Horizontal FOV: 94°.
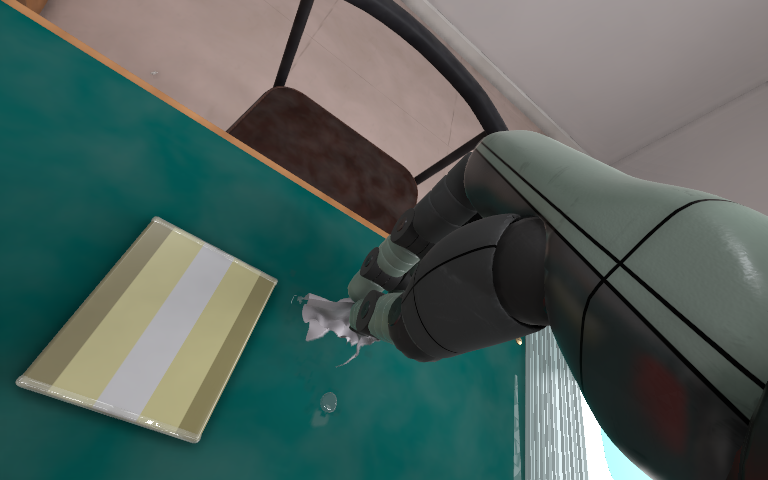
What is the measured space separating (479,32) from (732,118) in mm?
1586

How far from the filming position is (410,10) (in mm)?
2203

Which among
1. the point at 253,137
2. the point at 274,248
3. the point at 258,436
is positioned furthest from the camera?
the point at 253,137

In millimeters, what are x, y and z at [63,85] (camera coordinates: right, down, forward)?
(-191, -92, 216)

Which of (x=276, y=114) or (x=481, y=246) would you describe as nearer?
(x=481, y=246)

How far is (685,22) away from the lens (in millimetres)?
1965

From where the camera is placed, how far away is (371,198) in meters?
0.745

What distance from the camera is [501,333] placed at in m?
0.099

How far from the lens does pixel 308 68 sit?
4.834ft

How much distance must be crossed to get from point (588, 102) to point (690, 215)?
284.8 centimetres

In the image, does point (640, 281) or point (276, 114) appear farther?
point (276, 114)

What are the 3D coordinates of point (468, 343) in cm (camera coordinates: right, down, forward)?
(2.5, 3.1, 10.9)

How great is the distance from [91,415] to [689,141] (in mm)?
3066

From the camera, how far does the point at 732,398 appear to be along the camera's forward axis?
50 millimetres

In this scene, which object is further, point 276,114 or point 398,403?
point 276,114

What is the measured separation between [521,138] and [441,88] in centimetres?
210.0

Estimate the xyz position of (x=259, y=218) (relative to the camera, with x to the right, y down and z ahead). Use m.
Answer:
(-0.087, -0.015, 0.254)

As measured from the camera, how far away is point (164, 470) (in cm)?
17.3

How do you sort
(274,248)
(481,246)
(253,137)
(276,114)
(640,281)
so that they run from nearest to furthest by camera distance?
(640,281) < (481,246) < (274,248) < (253,137) < (276,114)

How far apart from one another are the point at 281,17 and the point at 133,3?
1.798ft

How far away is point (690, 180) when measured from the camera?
216.8cm

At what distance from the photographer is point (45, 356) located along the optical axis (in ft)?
0.527

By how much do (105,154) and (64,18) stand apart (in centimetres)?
119.2
